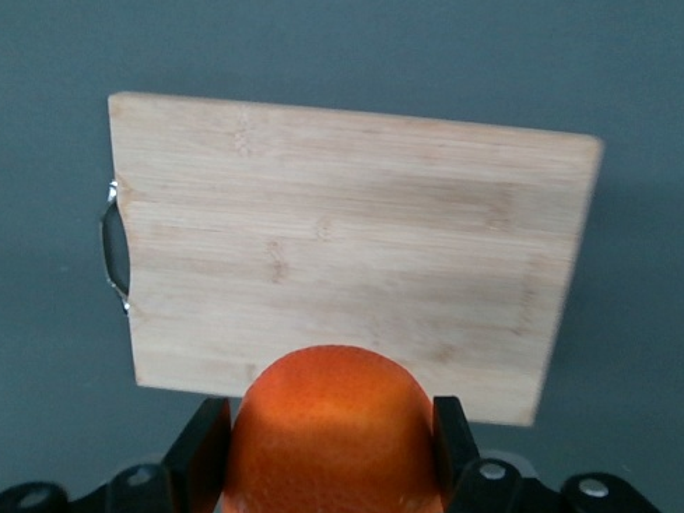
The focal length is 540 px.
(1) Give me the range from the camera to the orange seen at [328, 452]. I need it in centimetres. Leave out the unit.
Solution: 14.3
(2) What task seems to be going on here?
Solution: Moving a fruit to or from a cutting board
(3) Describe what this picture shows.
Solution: A black gripper holds a round orange fruit in front of a light wooden cutting board with a metal handle, which lies on a blue-grey surface.
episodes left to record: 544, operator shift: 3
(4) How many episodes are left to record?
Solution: 544 episodes
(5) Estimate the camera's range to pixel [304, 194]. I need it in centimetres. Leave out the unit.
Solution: 38.3
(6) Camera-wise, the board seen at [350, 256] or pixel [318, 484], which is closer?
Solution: pixel [318, 484]
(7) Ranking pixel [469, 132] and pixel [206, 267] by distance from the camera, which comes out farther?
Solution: pixel [206, 267]
